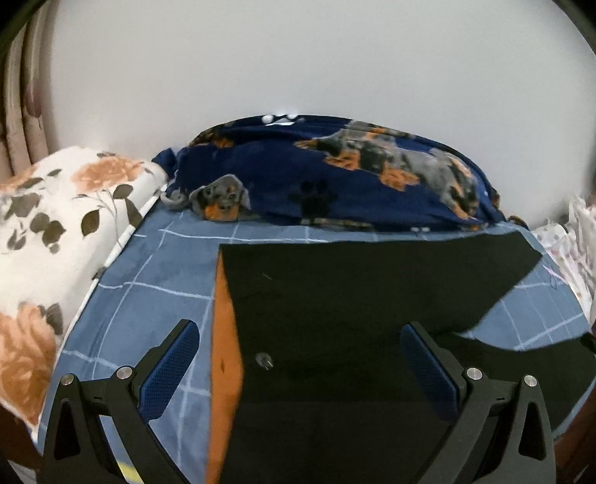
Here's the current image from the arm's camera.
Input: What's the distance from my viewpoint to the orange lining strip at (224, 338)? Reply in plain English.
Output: In camera coordinates, the orange lining strip at (224, 338) has a depth of 24.2 cm.
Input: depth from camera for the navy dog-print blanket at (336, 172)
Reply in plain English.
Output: Judging by eye, the navy dog-print blanket at (336, 172) is 39.6 cm from the camera.
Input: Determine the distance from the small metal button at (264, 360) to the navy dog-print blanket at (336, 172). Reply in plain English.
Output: Measured in 3D, the distance from the small metal button at (264, 360) to the navy dog-print blanket at (336, 172) is 31.4 cm.
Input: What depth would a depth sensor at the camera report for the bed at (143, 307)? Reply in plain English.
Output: Along the camera's viewing axis, the bed at (143, 307) is 26.0 cm out.
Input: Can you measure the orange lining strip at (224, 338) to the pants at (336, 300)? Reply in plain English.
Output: The direct distance between the orange lining strip at (224, 338) and the pants at (336, 300) works out to 14.0 cm.
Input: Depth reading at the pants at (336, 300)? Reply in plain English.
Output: The pants at (336, 300) are at a depth of 28.2 cm.
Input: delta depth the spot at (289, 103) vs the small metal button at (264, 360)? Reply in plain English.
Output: Depth-wise, the spot at (289, 103) exceeds the small metal button at (264, 360) by 24.9 cm.
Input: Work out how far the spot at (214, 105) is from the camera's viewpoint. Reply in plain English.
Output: From the viewpoint of this photo, the spot at (214, 105) is 45.6 cm away.
